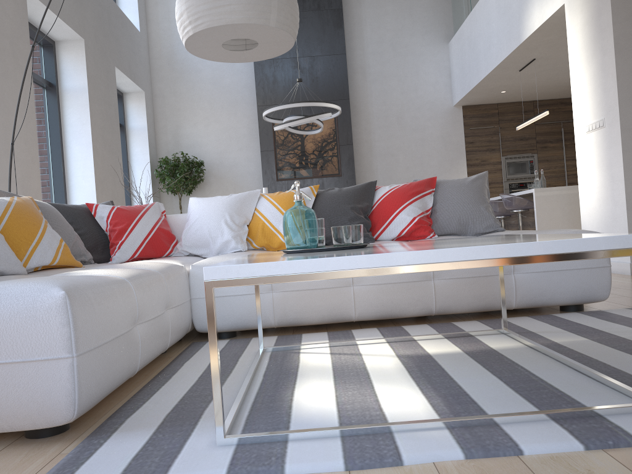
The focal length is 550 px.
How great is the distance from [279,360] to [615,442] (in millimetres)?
1288

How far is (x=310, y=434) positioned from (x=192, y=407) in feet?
1.62

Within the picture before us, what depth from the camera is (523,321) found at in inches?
104

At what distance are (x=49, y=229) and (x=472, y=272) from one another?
207cm

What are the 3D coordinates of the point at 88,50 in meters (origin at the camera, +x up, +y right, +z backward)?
(2.22, -2.70, -6.50)

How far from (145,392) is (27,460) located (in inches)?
21.1

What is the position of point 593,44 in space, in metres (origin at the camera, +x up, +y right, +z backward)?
(1.64, 2.37, -4.68)

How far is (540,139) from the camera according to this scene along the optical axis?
9.18 meters

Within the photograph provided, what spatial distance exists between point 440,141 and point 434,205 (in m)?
5.96

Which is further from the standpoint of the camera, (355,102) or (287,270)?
(355,102)

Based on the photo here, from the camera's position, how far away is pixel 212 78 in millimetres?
9147

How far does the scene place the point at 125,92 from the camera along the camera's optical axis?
863cm

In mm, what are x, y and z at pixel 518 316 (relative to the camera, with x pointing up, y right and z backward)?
(-417, 1062, -2876)

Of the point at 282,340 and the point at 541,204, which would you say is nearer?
the point at 282,340

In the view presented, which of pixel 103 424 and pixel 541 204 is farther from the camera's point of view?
pixel 541 204

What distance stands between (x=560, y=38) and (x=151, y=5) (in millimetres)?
6467

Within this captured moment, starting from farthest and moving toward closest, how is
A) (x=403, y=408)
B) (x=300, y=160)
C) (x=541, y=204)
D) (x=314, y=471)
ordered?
(x=300, y=160), (x=541, y=204), (x=403, y=408), (x=314, y=471)

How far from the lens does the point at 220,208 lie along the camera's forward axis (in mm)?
3461

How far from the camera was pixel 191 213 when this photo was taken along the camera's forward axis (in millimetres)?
3575

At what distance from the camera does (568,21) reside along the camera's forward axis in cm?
508

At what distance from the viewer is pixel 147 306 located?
2.05 meters

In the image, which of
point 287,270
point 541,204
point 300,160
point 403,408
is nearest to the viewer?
point 287,270

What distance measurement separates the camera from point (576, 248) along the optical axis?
132 centimetres
